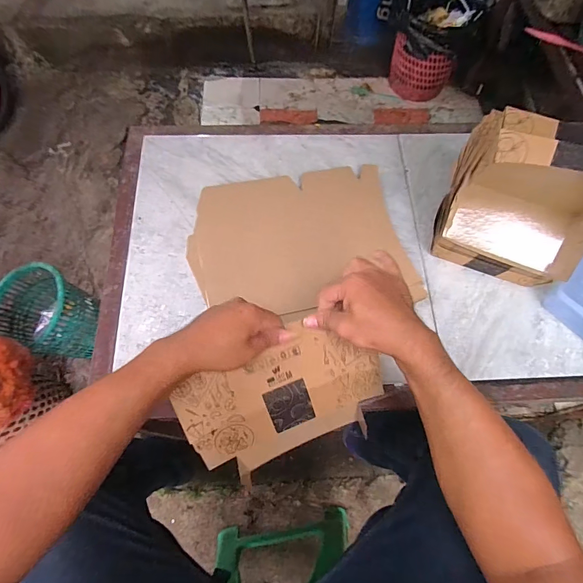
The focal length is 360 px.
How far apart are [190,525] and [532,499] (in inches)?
37.78

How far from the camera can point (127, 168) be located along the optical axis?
27.60 inches

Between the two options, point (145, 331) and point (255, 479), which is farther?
point (255, 479)

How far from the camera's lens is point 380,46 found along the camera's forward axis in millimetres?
1786

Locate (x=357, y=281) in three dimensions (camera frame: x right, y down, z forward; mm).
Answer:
(71, -10, 388)

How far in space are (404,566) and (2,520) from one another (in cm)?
43.4

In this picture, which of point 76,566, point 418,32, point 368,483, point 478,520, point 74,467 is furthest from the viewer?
point 418,32

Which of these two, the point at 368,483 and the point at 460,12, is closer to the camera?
the point at 368,483

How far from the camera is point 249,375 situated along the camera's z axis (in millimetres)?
441

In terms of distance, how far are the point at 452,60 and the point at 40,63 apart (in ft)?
5.829

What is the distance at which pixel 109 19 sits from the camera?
168.1cm

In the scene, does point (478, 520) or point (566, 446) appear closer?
point (478, 520)

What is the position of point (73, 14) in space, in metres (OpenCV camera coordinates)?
(-0.949, -1.199, 1.686)

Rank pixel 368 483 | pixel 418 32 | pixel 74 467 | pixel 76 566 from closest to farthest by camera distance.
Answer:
pixel 74 467 → pixel 76 566 → pixel 368 483 → pixel 418 32

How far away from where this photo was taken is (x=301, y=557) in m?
0.950

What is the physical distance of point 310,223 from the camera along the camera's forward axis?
651 mm

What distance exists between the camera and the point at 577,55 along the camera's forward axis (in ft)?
3.971

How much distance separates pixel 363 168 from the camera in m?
0.699

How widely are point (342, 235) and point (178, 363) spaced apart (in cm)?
38.5

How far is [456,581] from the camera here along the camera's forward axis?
39.9cm

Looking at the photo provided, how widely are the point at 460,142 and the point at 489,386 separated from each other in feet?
1.526

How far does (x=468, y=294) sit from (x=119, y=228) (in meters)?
0.602

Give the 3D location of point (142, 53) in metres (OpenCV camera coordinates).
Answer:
(-0.660, -1.052, 1.704)
